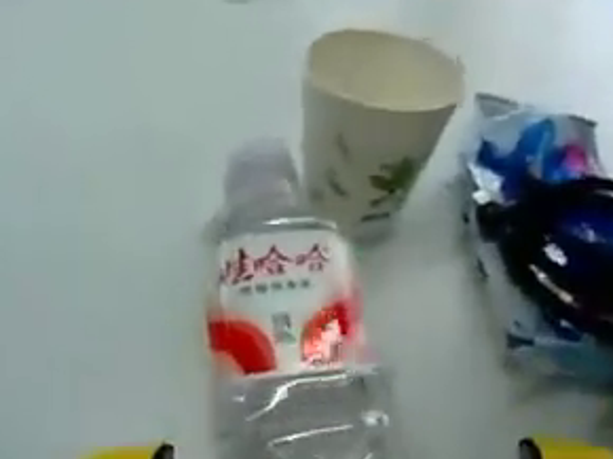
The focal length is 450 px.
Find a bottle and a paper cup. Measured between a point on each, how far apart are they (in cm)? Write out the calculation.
Bottle: pixel (299, 390), depth ≈ 11.1 cm
Paper cup: pixel (383, 149), depth ≈ 17.4 cm
Gap in the image plane ≈ 8.2 cm
Depth gap = 17.4 − 11.1 = 6.3 cm
Distance = √(gap in the image plane² + depth gap²) = √(8.2² + 6.3²) = 10.3 cm
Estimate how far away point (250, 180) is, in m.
0.172
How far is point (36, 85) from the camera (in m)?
0.266
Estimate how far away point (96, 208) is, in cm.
20.4
